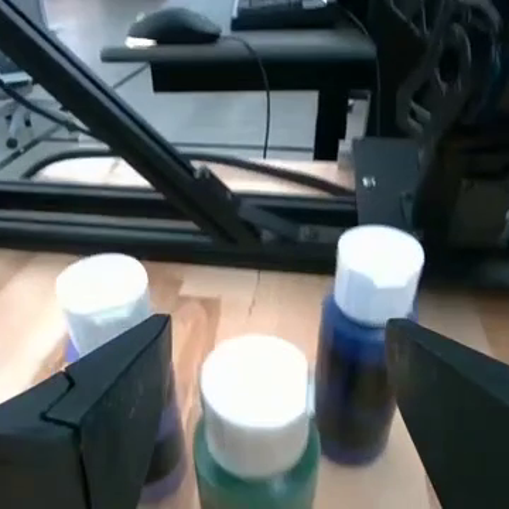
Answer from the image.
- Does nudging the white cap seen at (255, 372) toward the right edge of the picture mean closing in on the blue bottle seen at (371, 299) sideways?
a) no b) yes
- b) yes
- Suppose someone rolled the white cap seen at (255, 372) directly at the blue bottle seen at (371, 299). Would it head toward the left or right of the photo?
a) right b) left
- a) right
